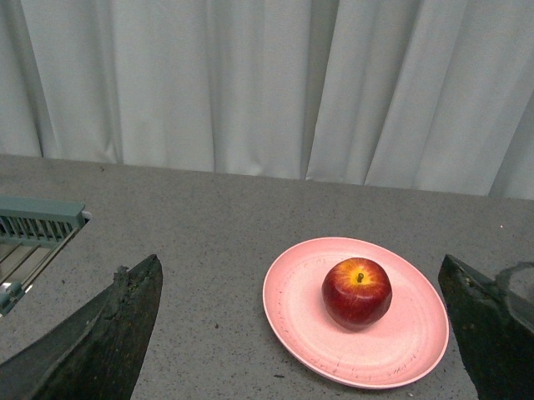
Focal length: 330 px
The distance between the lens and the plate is 382 mm.
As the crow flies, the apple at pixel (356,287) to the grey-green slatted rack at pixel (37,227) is 581 mm.
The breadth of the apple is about 79 mm.
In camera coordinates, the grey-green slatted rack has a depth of 615 mm.
